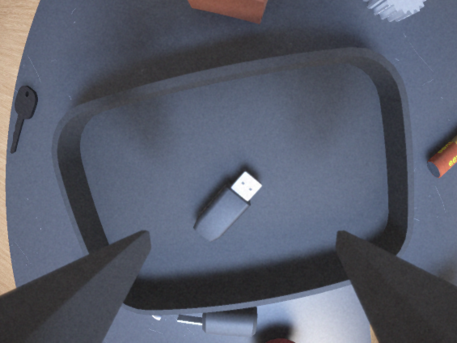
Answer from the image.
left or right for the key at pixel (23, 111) left
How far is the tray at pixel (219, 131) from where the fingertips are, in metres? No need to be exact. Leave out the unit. 0.07
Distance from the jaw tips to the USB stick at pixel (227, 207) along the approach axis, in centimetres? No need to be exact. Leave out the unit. 4
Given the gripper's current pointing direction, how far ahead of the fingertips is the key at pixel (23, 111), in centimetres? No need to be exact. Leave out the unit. 5
